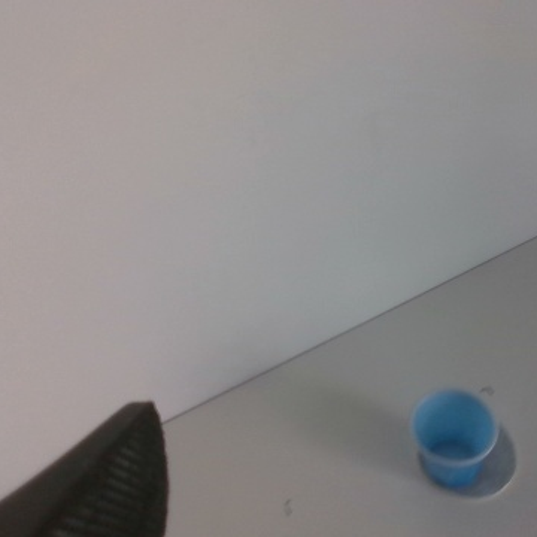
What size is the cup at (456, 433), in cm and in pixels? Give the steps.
Real size ~ 8.5 cm
Edges: (444, 391), (471, 484)
Size in the image = sqrt((471 - 444)**2 + (484 - 391)**2) = 97 px
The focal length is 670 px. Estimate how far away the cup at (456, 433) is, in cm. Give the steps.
Distance from the camera = focal length * real size / size in the image = 670 * 8.5 / 97 = 58.7 cm
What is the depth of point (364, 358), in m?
0.73
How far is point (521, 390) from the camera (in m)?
0.70
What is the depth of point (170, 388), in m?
0.64
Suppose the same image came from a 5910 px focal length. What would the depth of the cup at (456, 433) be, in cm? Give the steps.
Distance from the camera = focal length * real size / size in the image = 5910 * 8.5 / 97 = 517.9 cm
